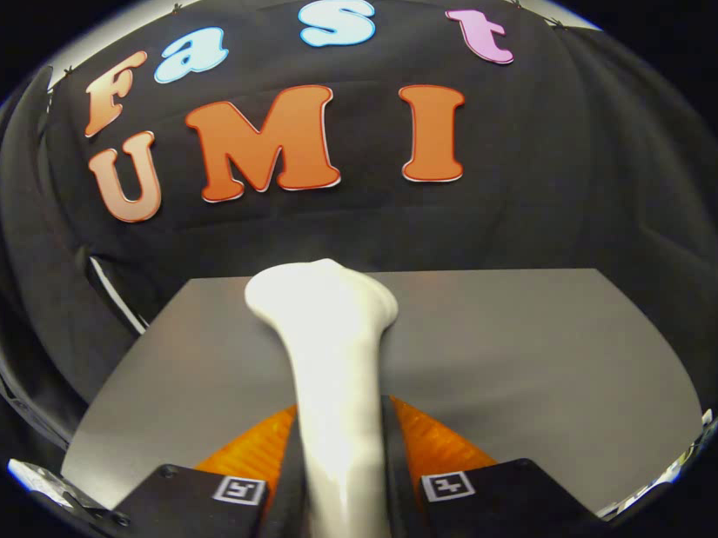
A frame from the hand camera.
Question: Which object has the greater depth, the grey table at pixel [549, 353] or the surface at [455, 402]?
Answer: My answer is the grey table at pixel [549, 353].

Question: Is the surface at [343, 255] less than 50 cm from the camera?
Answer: no

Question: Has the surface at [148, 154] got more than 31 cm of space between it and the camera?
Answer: yes

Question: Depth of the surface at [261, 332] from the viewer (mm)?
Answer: 227 mm.

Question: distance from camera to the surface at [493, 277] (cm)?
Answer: Around 29.4 cm.

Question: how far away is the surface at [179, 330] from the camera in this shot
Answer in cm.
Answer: It's 23.2 cm away.

